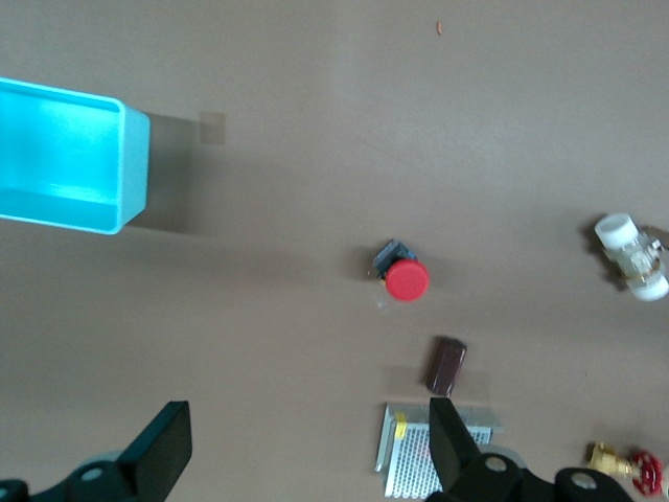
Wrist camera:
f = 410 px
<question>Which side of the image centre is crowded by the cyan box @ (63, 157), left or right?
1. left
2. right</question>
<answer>1</answer>
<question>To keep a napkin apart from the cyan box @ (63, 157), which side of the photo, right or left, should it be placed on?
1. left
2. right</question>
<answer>2</answer>
